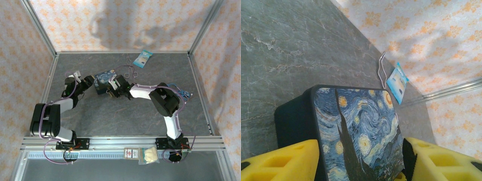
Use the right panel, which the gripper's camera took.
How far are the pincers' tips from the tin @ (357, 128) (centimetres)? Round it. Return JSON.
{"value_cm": 7}

